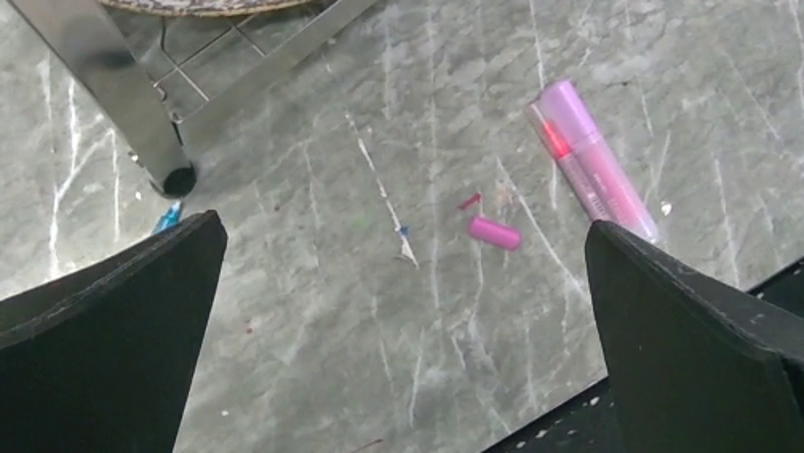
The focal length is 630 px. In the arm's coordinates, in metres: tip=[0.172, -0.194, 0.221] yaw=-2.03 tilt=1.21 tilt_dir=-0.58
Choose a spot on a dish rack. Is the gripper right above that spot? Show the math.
Dish rack: at (163, 53)
Going straight down, the gripper lands at: (311, 302)
Error right in the picture ≈ -0.092 m
Error up in the picture ≈ 0.133 m
Picture right, in the arm's axes = (cos(yaw), sin(yaw)) = (cos(-2.03), sin(-2.03)) = (-0.443, -0.896)
Picture up, in the arm's axes = (-sin(yaw), cos(yaw)) = (0.896, -0.443)
Move = error right · picture right + error up · picture up = -0.092 · (-0.443, -0.896) + 0.133 · (0.896, -0.443) = (0.160, 0.024) m
Target = tip + move = (0.172, -0.194) + (0.160, 0.024) = (0.332, -0.170) m
Length of the move = √(0.160² + 0.024²) = 0.162 m
Lined up (within 0.02 m)? 0.162 ≥ 0.02, so no
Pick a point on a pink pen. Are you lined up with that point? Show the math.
Pink pen: at (565, 109)
Going straight down, the gripper lands at: (311, 302)
Error right in the picture ≈ 0.149 m
Error up in the picture ≈ 0.121 m
Picture right, in the arm's axes = (cos(yaw), sin(yaw)) = (cos(-2.03), sin(-2.03)) = (-0.443, -0.896)
Picture up, in the arm's axes = (-sin(yaw), cos(yaw)) = (0.896, -0.443)
Move = error right · picture right + error up · picture up = 0.149 · (-0.443, -0.896) + 0.121 · (0.896, -0.443) = (0.042, -0.187) m
Target = tip + move = (0.172, -0.194) + (0.042, -0.187) = (0.214, -0.381) m
Length of the move = √(0.042² + (-0.187)²) = 0.192 m
Lined up (within 0.02 m)? 0.192 ≥ 0.02, so no
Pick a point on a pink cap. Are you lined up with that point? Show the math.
Pink cap: at (483, 229)
Going straight down, the gripper lands at: (311, 302)
Error right in the picture ≈ 0.097 m
Error up in the picture ≈ 0.045 m
Picture right, in the arm's axes = (cos(yaw), sin(yaw)) = (cos(-2.03), sin(-2.03)) = (-0.443, -0.896)
Picture up, in the arm's axes = (-sin(yaw), cos(yaw)) = (0.896, -0.443)
Move = error right · picture right + error up · picture up = 0.097 · (-0.443, -0.896) + 0.045 · (0.896, -0.443) = (-0.003, -0.107) m
Target = tip + move = (0.172, -0.194) + (-0.003, -0.107) = (0.169, -0.301) m
Length of the move = √((-0.003)² + (-0.107)²) = 0.107 m
Lined up (within 0.02 m)? 0.107 ≥ 0.02, so no
